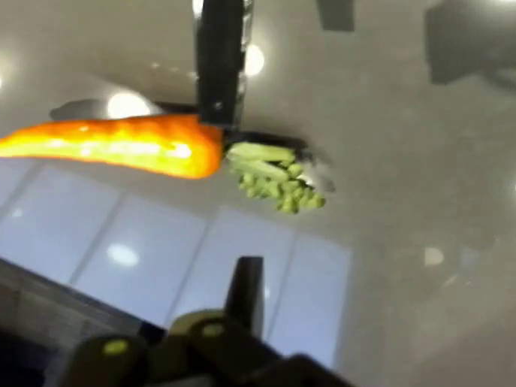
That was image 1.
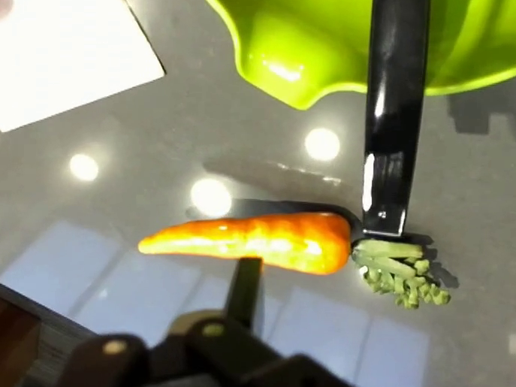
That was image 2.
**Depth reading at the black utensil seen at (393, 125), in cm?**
19.7 cm

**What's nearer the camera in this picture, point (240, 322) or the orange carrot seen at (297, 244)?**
point (240, 322)

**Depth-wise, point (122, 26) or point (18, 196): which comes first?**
point (122, 26)

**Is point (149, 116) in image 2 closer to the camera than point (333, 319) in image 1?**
yes

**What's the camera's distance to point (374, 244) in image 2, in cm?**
35.5 cm

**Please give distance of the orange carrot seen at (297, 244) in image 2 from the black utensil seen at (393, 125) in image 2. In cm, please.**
16.1 cm

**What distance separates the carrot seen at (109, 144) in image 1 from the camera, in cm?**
34.4 cm

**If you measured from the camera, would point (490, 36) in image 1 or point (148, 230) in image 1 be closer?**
point (490, 36) in image 1

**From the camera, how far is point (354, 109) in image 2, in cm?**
32.3 cm

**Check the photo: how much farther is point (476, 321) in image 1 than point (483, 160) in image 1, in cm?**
11.5 cm

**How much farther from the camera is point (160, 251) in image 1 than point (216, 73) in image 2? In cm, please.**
15.3 cm

